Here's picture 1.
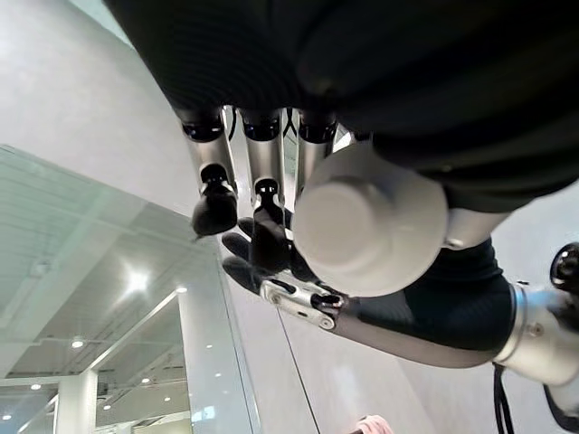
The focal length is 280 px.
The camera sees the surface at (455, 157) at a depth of 0.060 meters.
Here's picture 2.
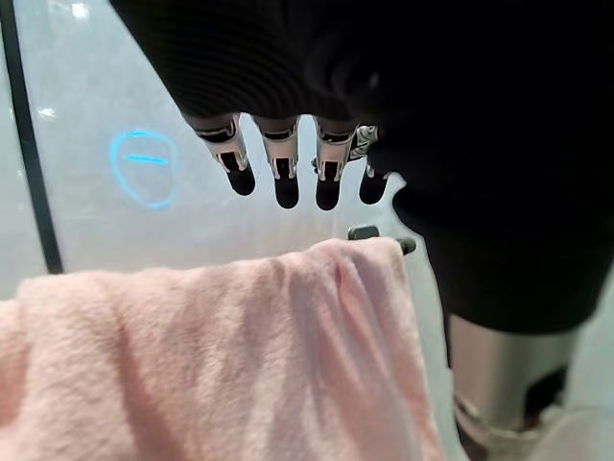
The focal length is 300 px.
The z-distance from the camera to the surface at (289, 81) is 0.079 meters.
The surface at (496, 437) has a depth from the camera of 0.096 meters.
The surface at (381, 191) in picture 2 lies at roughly 0.170 meters from the camera.
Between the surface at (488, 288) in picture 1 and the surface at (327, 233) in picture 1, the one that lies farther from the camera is the surface at (488, 288) in picture 1.
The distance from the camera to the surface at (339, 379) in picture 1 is 1.057 meters.
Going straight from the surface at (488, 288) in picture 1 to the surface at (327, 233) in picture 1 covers 0.115 meters.
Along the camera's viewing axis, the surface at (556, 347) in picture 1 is 0.145 meters out.
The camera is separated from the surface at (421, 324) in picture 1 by 0.167 meters.
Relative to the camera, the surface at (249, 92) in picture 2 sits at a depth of 0.083 meters.
